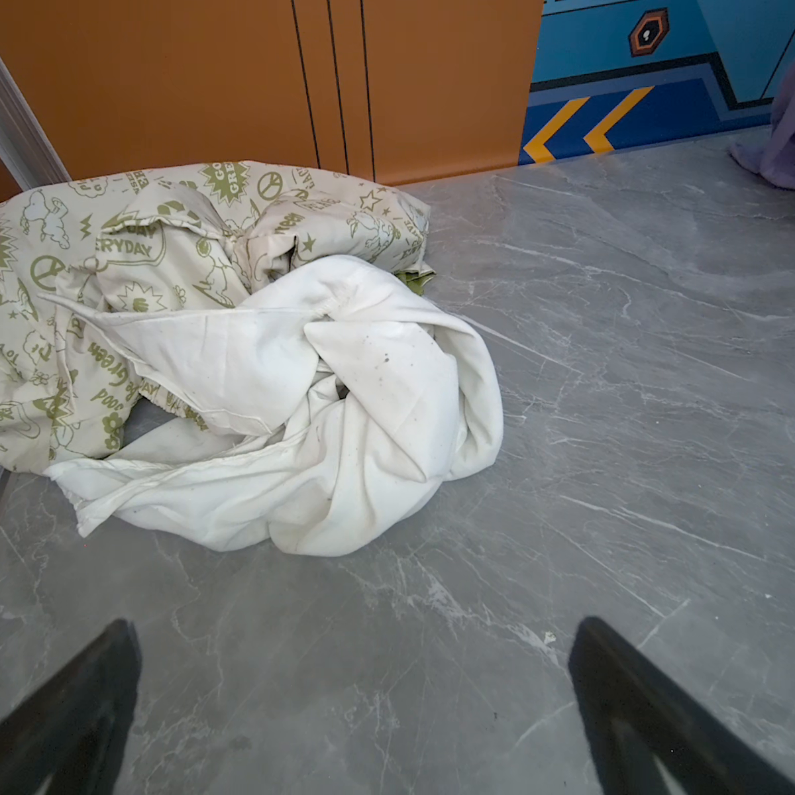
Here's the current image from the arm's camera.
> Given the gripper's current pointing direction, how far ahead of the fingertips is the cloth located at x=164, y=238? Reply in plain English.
That'd be 25.8 centimetres.
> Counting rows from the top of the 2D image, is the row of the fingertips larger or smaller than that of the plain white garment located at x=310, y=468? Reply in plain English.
The row number is larger for the fingertips.
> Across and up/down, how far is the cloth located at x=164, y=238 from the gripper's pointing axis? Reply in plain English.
To line the gripper up with the cloth located at x=164, y=238 in its own frame, it should move 13.3 centimetres left and 3.7 centimetres up.
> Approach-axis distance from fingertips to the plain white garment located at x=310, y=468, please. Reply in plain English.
15.8 centimetres more.
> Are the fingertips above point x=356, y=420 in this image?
No.
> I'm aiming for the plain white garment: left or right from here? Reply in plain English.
My answer: left.
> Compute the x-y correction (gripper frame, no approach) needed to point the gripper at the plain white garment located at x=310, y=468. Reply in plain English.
The gripper should go 2.9 centimetres left and 7.1 centimetres down.
